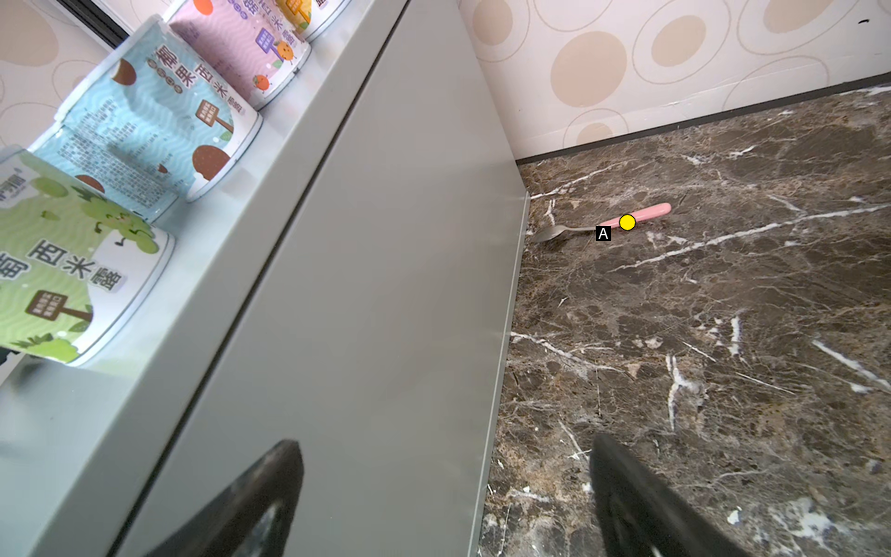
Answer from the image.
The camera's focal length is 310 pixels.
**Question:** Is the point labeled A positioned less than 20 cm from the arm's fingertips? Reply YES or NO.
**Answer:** NO

